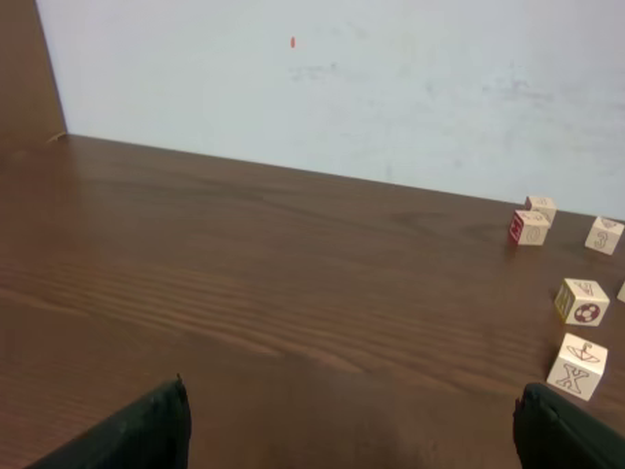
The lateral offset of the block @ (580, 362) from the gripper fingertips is 6.2 inches to the right.
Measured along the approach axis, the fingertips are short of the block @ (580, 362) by 6.7 inches.
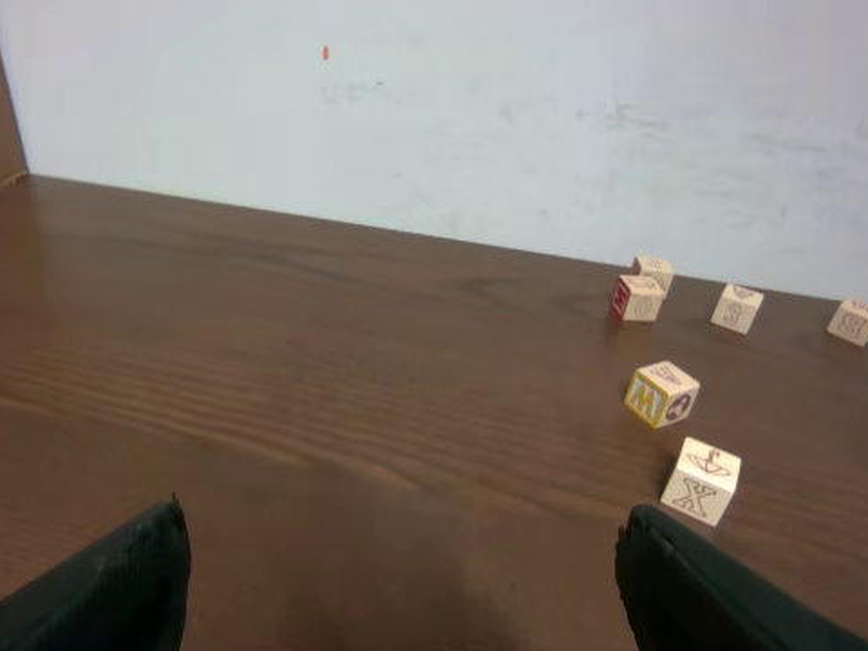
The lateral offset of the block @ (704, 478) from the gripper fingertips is 6.2 inches to the right.
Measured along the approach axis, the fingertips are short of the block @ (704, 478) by 6.7 inches.
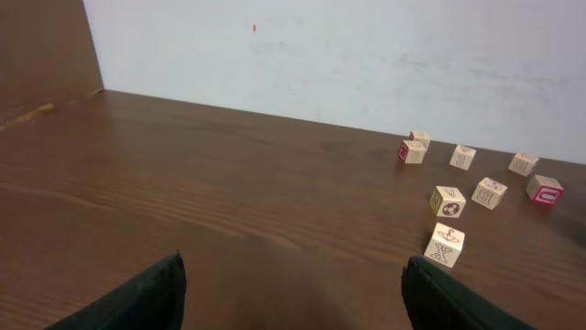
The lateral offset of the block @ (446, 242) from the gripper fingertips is 6.2 inches to the right.
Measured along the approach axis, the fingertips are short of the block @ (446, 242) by 6.7 inches.
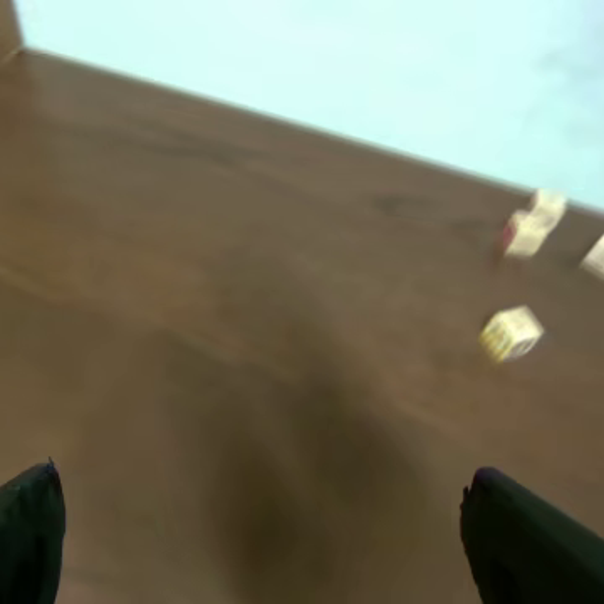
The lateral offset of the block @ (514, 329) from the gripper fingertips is 8.3 inches to the right.
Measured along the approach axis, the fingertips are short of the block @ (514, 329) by 13.1 inches.
